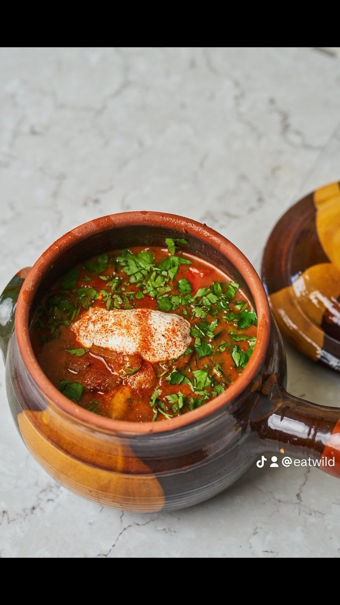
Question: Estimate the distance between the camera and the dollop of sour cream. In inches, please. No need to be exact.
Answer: 21

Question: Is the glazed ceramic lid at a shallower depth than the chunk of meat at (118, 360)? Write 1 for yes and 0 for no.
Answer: 0

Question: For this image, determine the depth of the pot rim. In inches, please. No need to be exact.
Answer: 22

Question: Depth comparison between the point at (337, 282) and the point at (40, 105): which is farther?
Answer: point at (40, 105)

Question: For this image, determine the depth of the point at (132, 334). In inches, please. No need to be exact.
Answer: 21

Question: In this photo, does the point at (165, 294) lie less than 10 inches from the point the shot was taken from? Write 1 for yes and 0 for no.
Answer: 0

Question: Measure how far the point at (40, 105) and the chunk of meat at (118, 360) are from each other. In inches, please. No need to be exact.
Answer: 11

